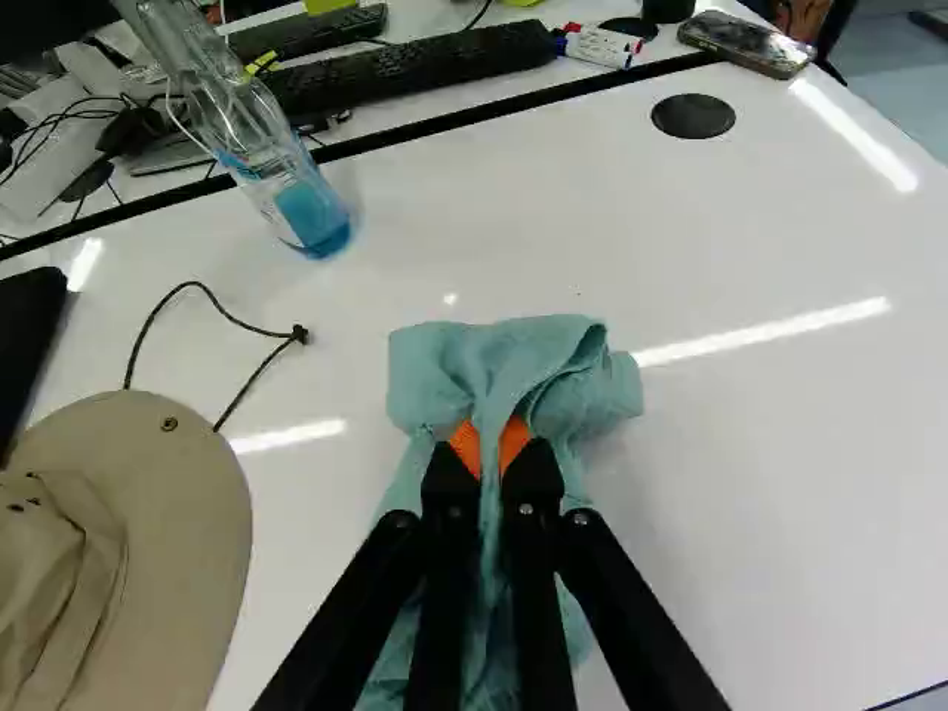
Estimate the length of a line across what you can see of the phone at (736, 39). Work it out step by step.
Real size: about 16.5 cm
Edges: (686, 21), (804, 65)
Apparent size = sqrt((804 - 686)^2 + (65 - 21)^2) = 126 px
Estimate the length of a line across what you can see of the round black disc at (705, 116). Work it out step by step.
Real size: about 9.0 cm
Edges: (652, 116), (735, 116)
Apparent size = 735 - 652 = 83 px
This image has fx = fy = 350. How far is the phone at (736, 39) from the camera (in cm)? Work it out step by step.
Depth = focal length * real size / apparent size = 350 * 16.5 / 126 = 45.8 cm
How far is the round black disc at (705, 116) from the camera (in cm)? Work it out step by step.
Depth = focal length * real size / apparent size = 350 * 9.0 / 83 = 38.0 cm
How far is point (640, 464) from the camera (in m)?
0.240
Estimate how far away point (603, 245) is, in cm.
33.5
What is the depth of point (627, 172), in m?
0.376
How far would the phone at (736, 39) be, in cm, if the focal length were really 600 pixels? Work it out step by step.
Depth = focal length * real size / apparent size = 600 * 16.5 / 126 = 78.6 cm
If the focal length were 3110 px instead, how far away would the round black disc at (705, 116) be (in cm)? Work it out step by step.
Depth = focal length * real size / apparent size = 3110 * 9.0 / 83 = 337.2 cm
